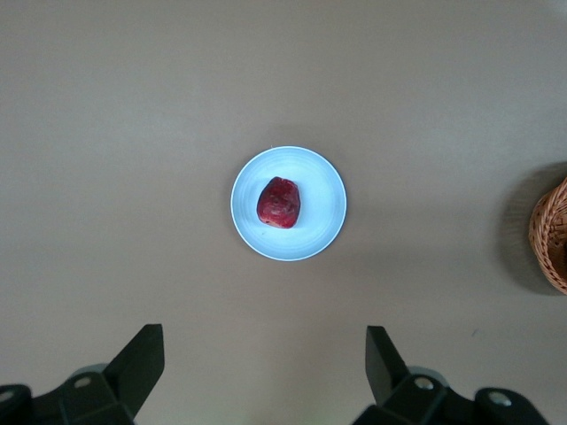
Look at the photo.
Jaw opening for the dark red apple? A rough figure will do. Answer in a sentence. The real width of the dark red apple is roughly 0.07 metres.
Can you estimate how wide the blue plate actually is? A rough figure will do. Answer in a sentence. To fit around the blue plate, the fingers should spread 0.20 metres.
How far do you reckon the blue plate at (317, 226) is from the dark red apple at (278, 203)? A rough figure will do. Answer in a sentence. The distance of the blue plate at (317, 226) from the dark red apple at (278, 203) is about 0.11 metres.
